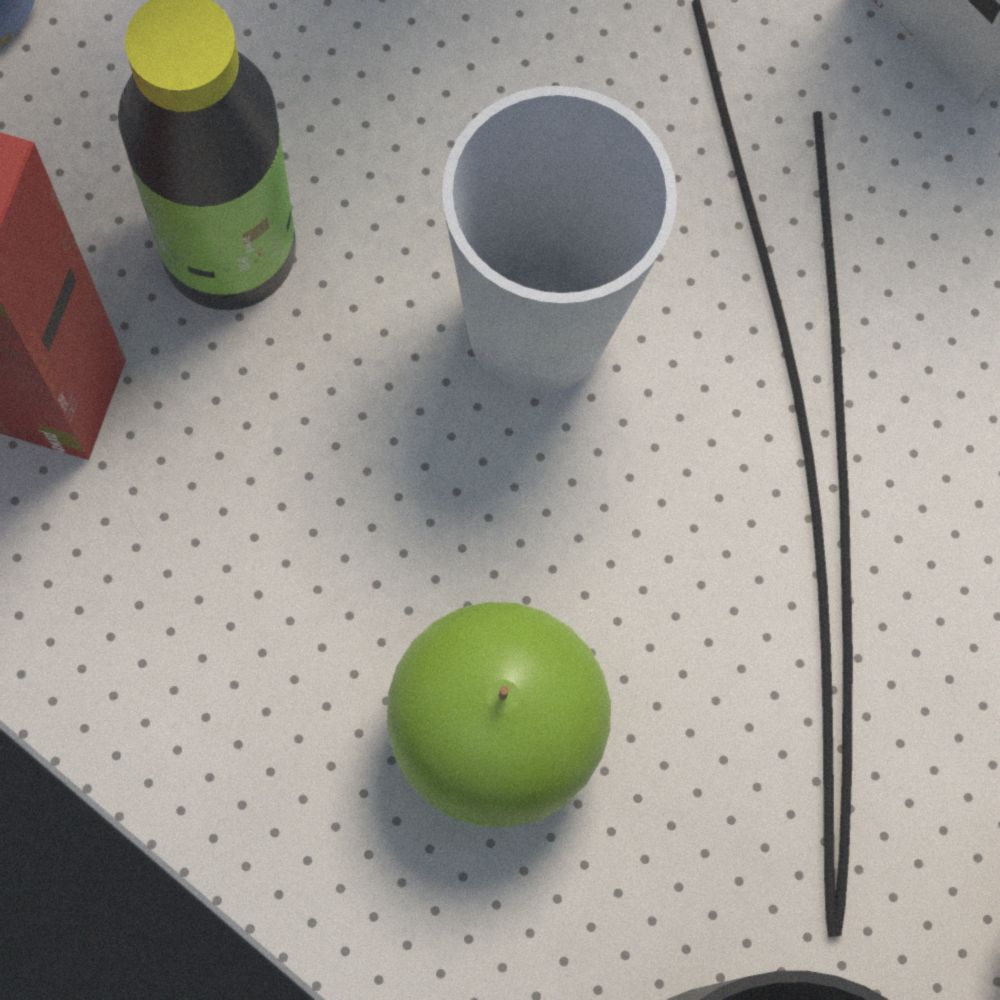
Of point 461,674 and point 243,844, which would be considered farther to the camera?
point 243,844

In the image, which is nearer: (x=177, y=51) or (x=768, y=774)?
(x=177, y=51)

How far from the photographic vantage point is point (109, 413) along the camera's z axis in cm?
67.6

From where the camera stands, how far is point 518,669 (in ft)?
1.949

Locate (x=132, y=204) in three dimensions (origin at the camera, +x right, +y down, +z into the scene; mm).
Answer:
(-127, -102, 696)

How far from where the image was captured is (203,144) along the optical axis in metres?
0.575

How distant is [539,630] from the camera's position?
0.605 metres

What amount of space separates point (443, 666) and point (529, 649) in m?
0.026

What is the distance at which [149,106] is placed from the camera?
0.568 metres

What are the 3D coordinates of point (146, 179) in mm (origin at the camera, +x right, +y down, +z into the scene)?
(-105, -95, 598)

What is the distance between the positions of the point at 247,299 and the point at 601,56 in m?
0.156

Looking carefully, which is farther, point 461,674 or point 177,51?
point 461,674

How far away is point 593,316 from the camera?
1.949 feet

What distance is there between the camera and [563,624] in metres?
0.616

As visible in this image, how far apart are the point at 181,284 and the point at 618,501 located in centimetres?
16.4

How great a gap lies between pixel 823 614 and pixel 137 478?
23.2 cm

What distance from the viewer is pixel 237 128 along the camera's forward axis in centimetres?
57.8
